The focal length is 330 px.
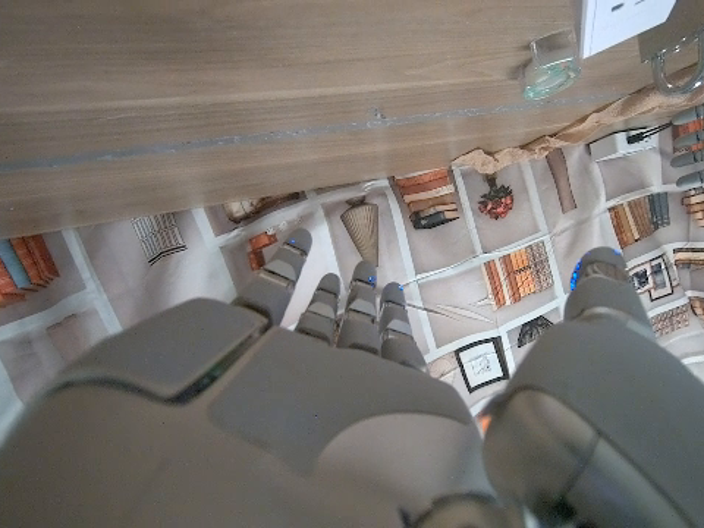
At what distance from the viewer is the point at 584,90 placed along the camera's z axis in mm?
409

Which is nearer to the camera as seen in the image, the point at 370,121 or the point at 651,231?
the point at 370,121

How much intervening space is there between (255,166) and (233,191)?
4.34 inches

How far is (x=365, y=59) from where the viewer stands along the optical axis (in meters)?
0.260

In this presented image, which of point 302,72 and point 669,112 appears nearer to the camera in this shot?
point 302,72

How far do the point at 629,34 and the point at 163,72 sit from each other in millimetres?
299

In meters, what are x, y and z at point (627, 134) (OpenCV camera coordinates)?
(0.651, -0.284, 0.699)

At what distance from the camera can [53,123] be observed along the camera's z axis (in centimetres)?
27.5

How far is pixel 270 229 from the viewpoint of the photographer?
61.8cm

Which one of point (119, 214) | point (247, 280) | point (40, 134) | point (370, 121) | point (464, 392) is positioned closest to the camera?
point (40, 134)

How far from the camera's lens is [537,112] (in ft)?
1.516

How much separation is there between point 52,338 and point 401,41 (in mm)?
647

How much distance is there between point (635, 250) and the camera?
0.777m

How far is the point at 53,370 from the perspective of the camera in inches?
22.44

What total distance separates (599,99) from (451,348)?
488 mm

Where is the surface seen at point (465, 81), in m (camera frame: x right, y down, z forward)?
(0.117, -0.170, 0.323)

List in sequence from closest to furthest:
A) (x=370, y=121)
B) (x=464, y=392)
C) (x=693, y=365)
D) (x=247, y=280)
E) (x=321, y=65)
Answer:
(x=321, y=65) < (x=370, y=121) < (x=247, y=280) < (x=464, y=392) < (x=693, y=365)

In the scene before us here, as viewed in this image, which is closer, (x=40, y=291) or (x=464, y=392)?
(x=40, y=291)

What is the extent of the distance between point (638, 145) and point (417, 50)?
807 mm

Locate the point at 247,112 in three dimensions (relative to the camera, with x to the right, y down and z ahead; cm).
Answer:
(-8.9, -12.3, 30.7)

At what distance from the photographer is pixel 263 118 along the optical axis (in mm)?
324

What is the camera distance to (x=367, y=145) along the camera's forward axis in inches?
17.82

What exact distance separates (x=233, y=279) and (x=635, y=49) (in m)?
0.639
